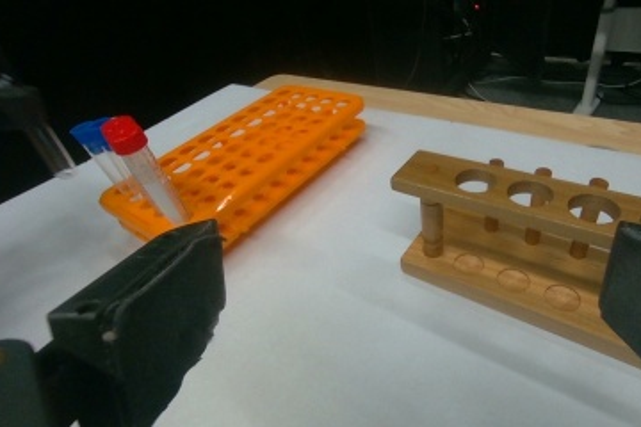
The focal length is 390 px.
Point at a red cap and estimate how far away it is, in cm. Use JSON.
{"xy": [123, 136], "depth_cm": 23.5}
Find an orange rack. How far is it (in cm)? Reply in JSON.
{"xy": [237, 169], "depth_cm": 33.2}
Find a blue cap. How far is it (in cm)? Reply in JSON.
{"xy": [88, 134], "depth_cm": 27.1}
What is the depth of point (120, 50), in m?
1.040
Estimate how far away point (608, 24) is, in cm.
136.3
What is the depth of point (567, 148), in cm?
36.7
